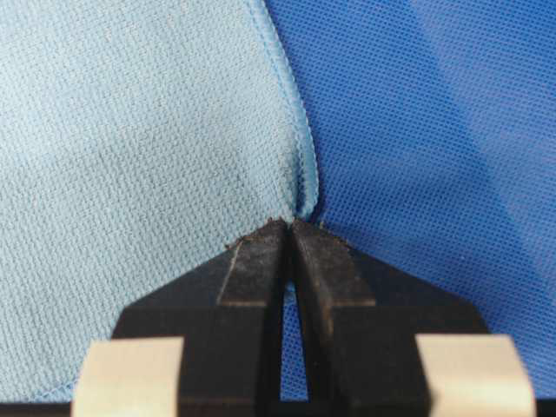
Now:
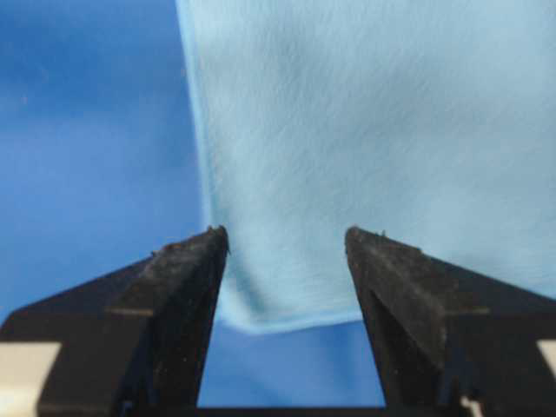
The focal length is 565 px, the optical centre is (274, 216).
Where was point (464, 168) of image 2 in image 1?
out of view
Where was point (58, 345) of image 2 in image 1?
on the gripper
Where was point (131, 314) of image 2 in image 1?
on the gripper
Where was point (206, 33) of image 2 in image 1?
out of view
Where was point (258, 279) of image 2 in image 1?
out of view
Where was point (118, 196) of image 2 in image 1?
out of view
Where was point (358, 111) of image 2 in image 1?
out of view
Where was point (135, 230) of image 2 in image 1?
out of view
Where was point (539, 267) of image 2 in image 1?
out of view
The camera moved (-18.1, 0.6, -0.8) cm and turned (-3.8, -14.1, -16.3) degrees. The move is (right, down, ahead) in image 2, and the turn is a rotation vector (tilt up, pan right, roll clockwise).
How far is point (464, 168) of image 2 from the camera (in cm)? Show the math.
Match in image 1: out of view, so can't triangulate
Depth by eye: about 20.0 cm
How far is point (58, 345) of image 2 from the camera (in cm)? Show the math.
Match in image 1: it moves with the camera, so can't triangulate
Depth by eye: about 7.8 cm
